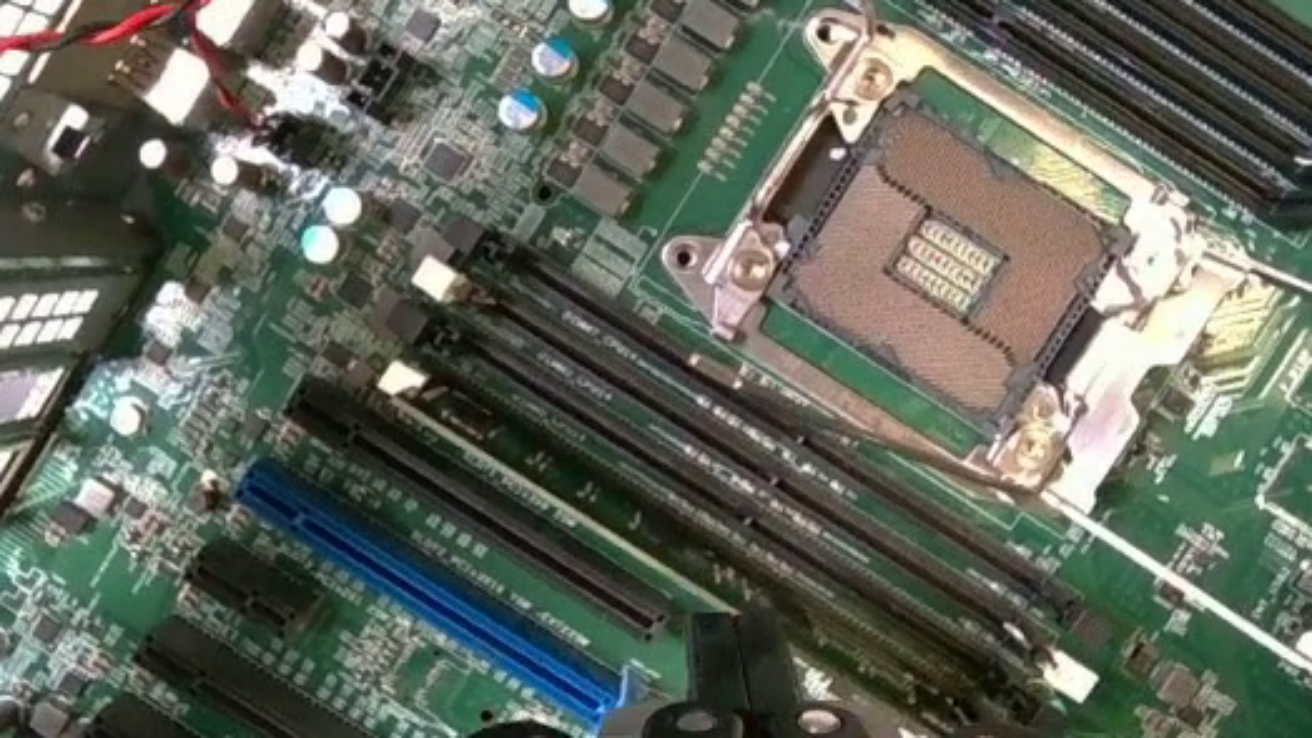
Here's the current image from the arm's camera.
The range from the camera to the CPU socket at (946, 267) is 0.21 meters.
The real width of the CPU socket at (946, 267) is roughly 0.06 meters.
